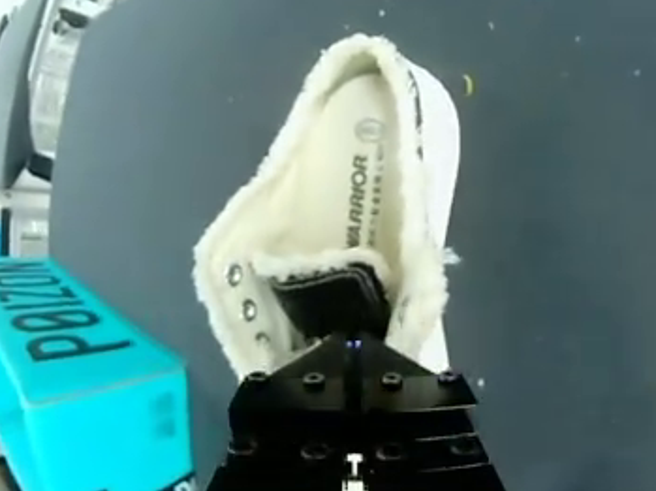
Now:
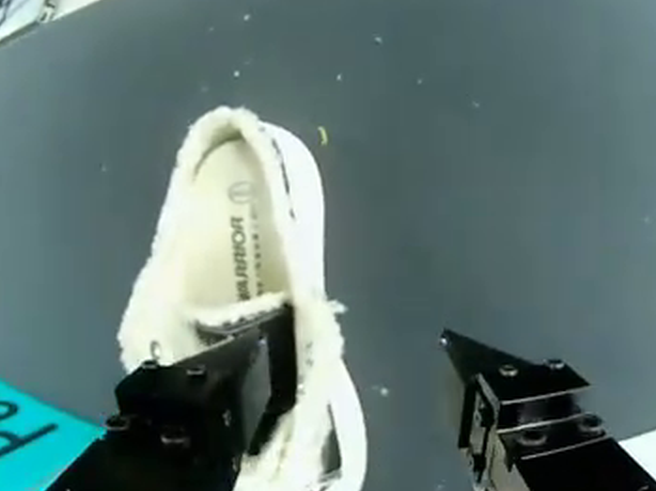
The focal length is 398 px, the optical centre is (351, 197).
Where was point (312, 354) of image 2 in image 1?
[408, 309]
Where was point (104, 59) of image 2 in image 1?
out of view
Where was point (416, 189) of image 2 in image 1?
[561, 157]
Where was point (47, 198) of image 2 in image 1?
[173, 124]
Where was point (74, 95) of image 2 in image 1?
[213, 28]
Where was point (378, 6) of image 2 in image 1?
out of view
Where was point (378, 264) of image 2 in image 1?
[506, 235]
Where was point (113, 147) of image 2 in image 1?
[246, 79]
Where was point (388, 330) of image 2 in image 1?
[501, 313]
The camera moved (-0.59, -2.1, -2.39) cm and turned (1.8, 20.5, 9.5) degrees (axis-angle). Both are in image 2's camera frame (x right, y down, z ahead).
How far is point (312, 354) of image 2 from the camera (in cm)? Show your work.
In image 1: (408, 309)
Lens distortion: too large to triangulate
Depth by eye ~ 14.7 cm
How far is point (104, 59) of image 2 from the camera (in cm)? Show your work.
In image 1: out of view, so can't triangulate
Depth by eye ~ 27.3 cm
